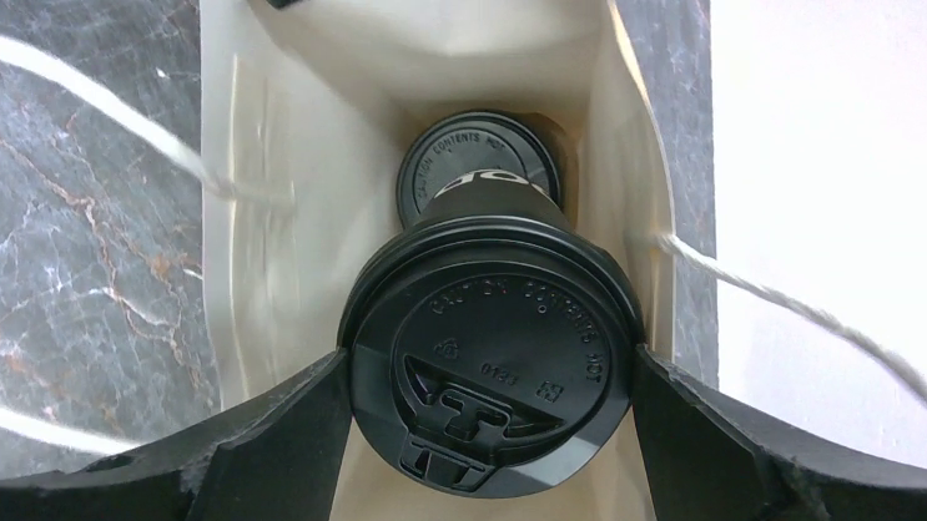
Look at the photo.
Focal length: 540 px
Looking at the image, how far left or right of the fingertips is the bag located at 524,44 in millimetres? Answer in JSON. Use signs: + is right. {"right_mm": 12}
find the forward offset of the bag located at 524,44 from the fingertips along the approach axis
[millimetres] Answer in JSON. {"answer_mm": 134}
